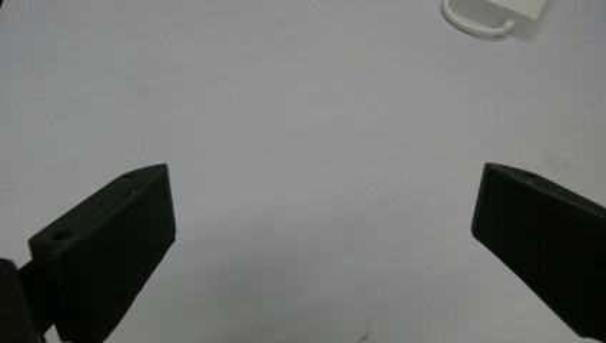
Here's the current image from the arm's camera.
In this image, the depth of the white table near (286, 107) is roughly 0.243 metres.
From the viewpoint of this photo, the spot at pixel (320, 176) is 0.208 metres away.
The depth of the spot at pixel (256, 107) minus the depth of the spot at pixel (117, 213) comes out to 0.172 metres.
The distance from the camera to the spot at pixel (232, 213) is 0.185 metres.
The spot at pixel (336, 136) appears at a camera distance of 0.231 metres.
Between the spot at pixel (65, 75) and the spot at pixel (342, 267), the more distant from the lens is the spot at pixel (65, 75).
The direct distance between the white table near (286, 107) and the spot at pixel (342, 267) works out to 0.129 metres.
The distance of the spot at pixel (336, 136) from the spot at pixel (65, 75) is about 0.214 metres.
